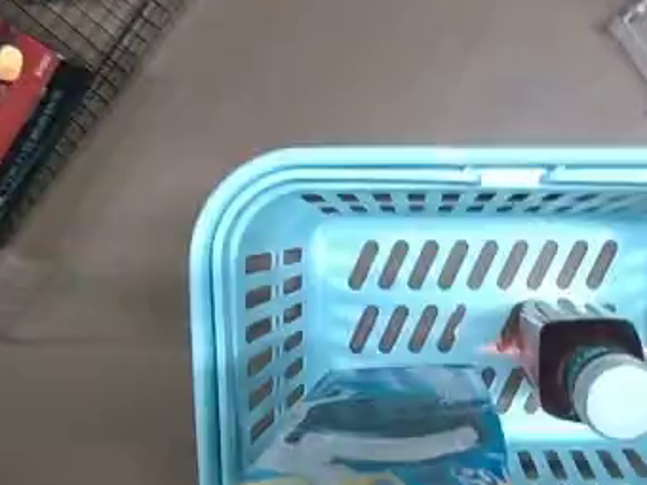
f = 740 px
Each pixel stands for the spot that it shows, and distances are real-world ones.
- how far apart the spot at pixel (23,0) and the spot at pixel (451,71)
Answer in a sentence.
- The distance from the spot at pixel (23,0) to the spot at pixel (451,71) is 30.6cm.
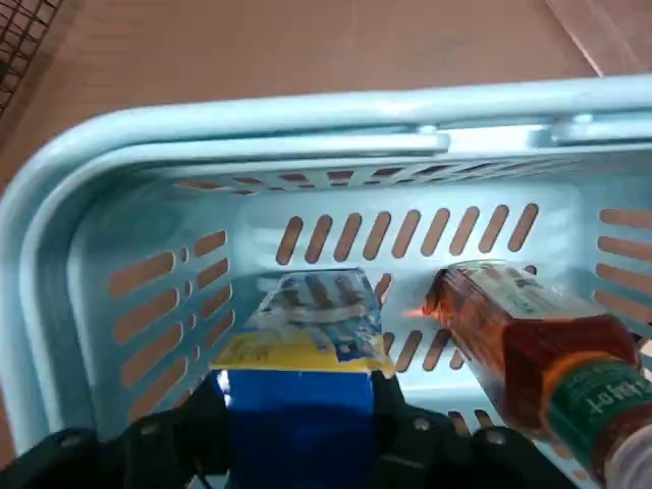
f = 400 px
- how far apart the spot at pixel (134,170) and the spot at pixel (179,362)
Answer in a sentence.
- The distance from the spot at pixel (134,170) to the spot at pixel (179,362) is 12.0cm.
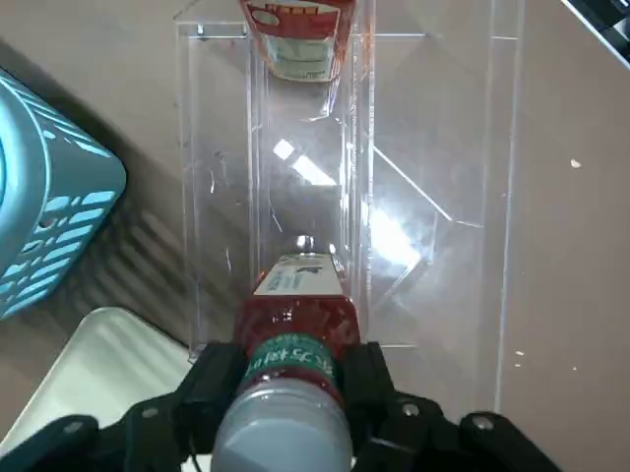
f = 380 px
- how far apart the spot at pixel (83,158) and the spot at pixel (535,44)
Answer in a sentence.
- The distance from the spot at pixel (83,158) to the spot at pixel (535,44) is 40.6cm.
